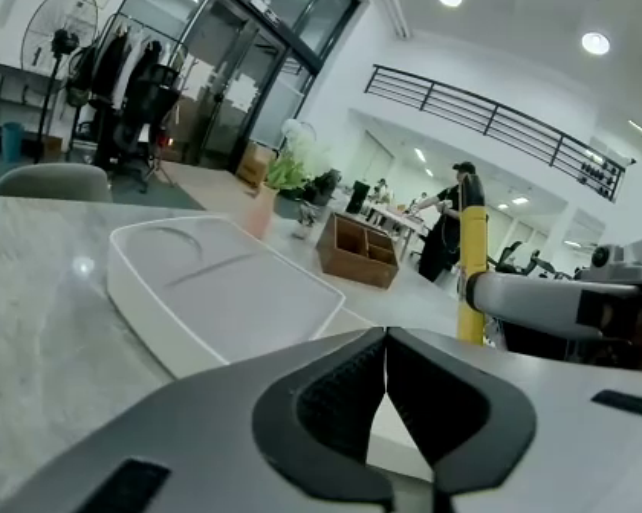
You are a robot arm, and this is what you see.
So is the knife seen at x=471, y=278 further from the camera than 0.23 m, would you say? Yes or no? No
